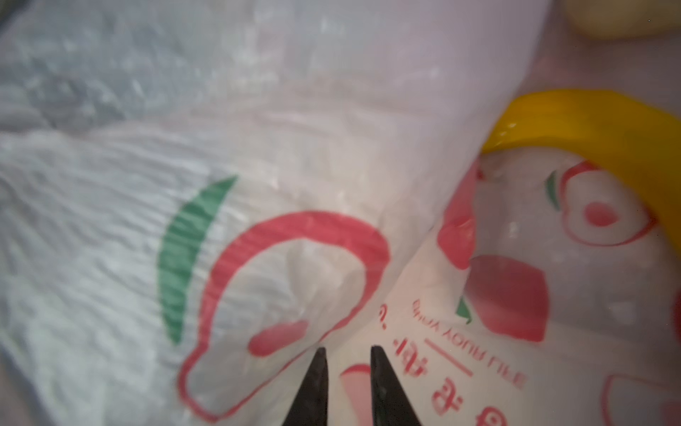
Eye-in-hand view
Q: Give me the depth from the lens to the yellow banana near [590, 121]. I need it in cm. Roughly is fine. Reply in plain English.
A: From where the picture was taken, the yellow banana near [590, 121] is about 13 cm away.
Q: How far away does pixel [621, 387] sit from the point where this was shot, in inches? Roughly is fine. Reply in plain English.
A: Measured from the camera, pixel [621, 387] is 6 in away.
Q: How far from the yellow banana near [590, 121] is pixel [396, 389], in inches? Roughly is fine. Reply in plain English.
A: Taking depth into account, pixel [396, 389] and the yellow banana near [590, 121] are 7 in apart.
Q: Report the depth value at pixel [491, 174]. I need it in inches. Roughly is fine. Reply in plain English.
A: Pixel [491, 174] is at a depth of 6 in.
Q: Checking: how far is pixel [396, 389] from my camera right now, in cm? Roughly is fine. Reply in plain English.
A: Measured from the camera, pixel [396, 389] is 7 cm away.
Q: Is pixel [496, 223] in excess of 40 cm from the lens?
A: no
